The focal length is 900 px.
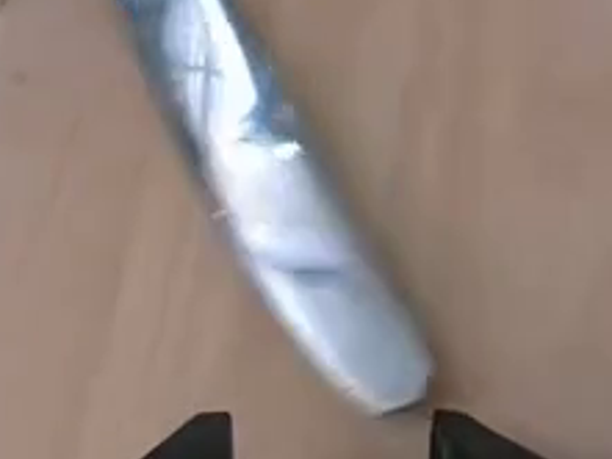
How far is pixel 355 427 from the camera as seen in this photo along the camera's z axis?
11.7 centimetres

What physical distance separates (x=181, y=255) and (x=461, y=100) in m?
0.048

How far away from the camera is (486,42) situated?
127 mm

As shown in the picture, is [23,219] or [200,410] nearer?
[200,410]

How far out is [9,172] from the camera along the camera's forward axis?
0.544 feet

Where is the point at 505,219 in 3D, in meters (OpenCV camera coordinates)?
(0.025, -0.001, 0.117)

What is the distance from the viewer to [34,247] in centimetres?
15.7

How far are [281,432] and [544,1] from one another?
2.68 inches

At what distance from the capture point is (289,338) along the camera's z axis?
0.126 meters

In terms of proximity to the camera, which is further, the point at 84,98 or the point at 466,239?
the point at 84,98

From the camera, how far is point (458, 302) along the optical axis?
0.116m

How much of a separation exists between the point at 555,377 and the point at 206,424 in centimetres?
4.2

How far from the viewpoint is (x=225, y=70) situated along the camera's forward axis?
0.142 meters

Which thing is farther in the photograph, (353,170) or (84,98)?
(84,98)

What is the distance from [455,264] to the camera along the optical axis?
118 mm

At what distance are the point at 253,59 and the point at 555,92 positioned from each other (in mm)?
47

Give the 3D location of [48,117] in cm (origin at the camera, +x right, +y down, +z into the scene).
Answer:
(-4.8, -2.0, 16.5)

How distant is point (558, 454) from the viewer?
0.104 m

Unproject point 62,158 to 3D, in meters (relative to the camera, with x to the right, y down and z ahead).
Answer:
(-0.044, -0.012, 0.160)

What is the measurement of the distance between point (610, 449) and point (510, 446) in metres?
0.015
